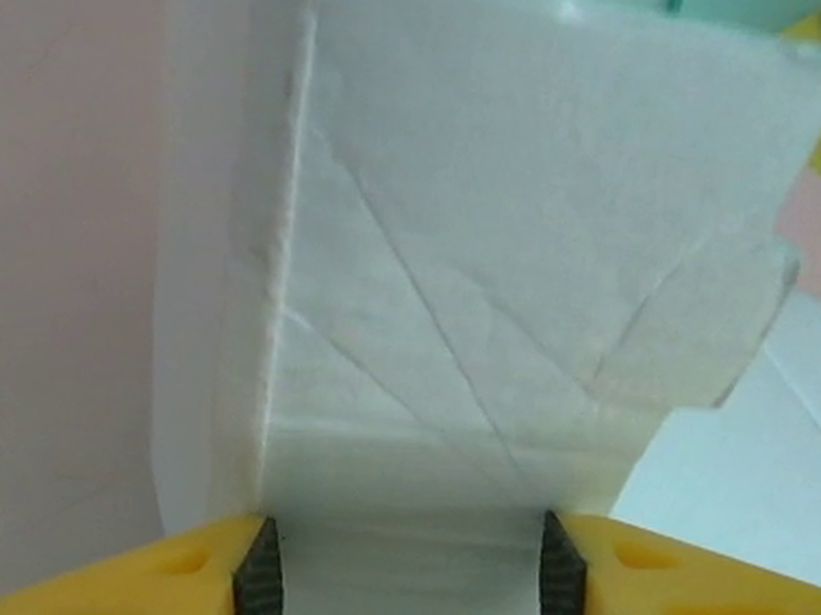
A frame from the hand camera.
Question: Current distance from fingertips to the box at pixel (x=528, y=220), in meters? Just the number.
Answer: 0.043

